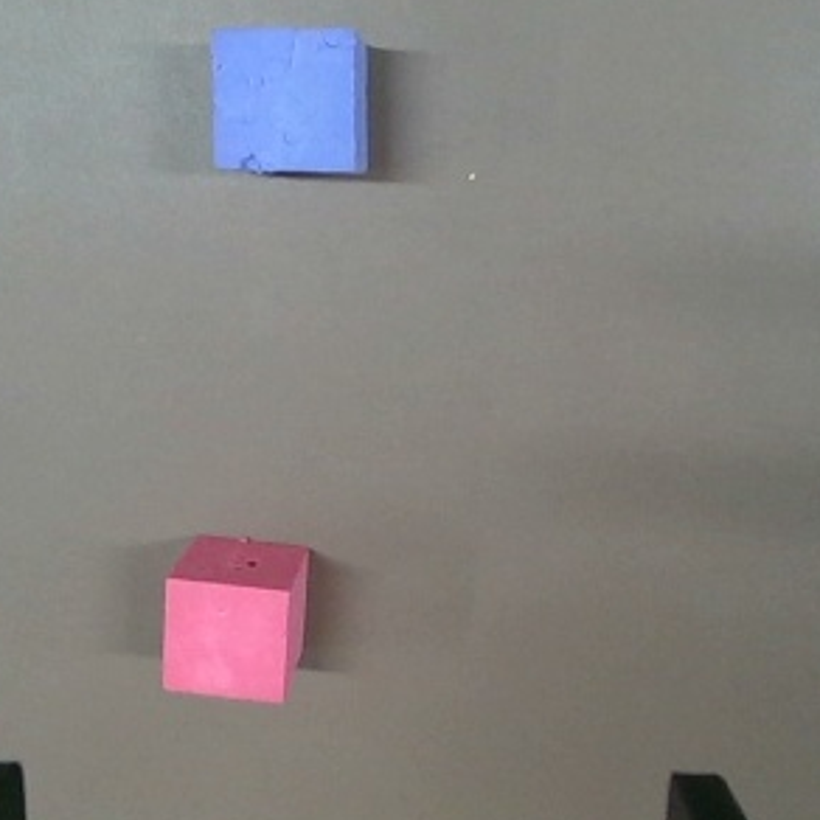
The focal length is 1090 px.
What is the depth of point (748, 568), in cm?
56.0
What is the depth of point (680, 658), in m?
0.57
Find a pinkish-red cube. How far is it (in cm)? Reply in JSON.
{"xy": [234, 616], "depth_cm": 51.8}
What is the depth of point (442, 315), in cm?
53.8
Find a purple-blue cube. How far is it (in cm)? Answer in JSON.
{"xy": [285, 102], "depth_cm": 46.2}
